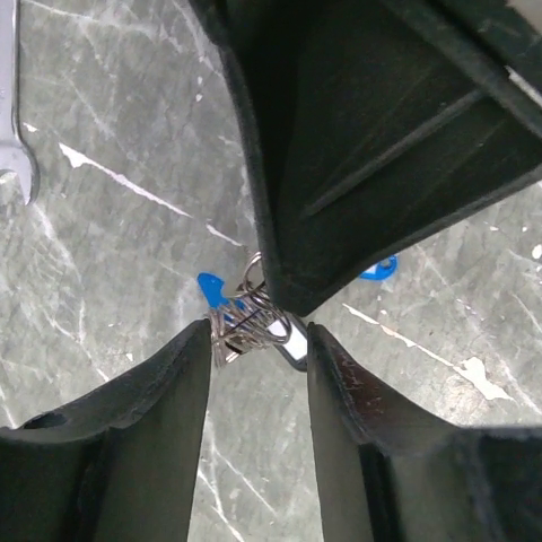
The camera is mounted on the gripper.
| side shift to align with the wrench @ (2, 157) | Left: 17.8 cm |
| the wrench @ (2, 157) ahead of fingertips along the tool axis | 17.8 cm |
